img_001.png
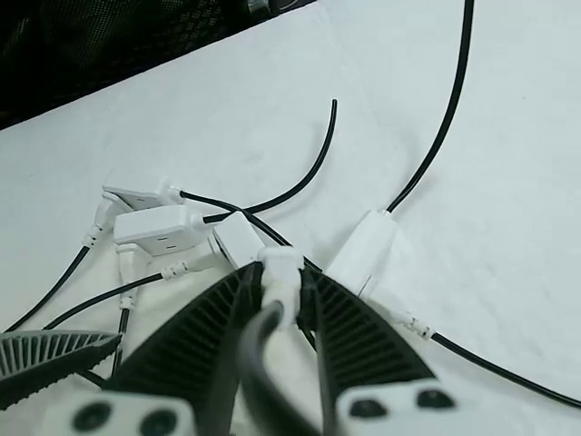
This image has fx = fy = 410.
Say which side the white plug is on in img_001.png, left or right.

Left

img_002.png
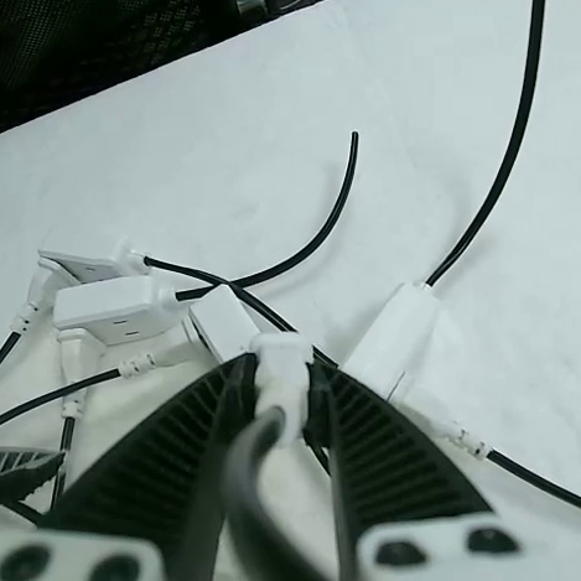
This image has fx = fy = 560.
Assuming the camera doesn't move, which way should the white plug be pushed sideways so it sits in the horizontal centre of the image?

Right

